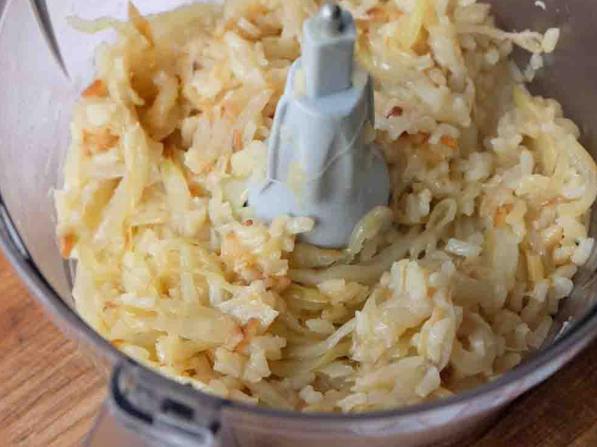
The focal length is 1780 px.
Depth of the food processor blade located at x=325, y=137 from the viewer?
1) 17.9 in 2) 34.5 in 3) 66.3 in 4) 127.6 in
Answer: 1)
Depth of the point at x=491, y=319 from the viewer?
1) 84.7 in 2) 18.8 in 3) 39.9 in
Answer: 2)
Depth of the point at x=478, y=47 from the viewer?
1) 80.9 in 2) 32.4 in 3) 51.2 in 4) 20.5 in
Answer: 4)
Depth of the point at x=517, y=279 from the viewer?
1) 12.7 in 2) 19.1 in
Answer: 2)
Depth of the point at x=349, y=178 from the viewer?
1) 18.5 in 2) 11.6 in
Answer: 1)
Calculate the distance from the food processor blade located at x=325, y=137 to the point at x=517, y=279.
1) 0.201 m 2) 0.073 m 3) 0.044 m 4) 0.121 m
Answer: 2)
